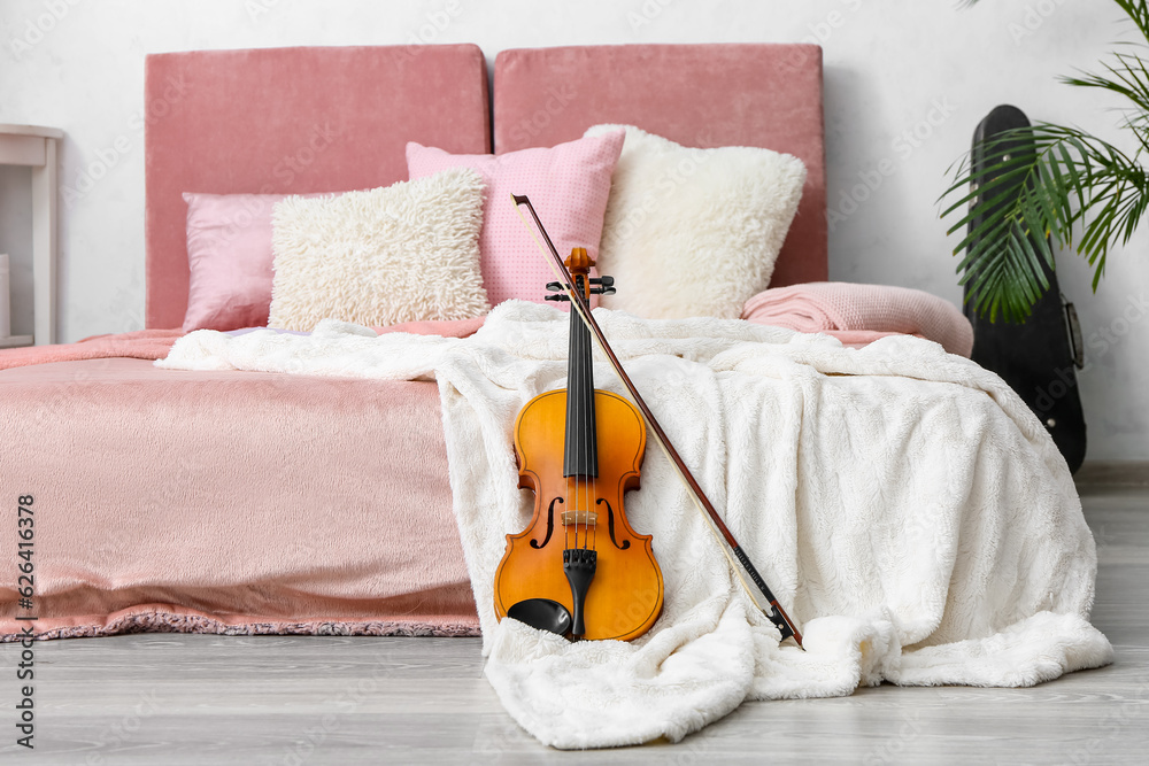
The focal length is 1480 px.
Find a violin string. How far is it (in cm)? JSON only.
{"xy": [585, 424], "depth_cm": 200.7}
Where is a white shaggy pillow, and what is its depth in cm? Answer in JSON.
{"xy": [380, 254], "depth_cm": 293.0}
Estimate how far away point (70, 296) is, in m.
3.670
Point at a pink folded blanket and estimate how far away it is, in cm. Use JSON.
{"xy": [862, 312], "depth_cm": 266.1}
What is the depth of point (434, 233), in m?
2.968
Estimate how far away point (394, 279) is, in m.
2.913
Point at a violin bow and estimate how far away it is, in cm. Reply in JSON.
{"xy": [660, 432], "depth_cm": 202.9}
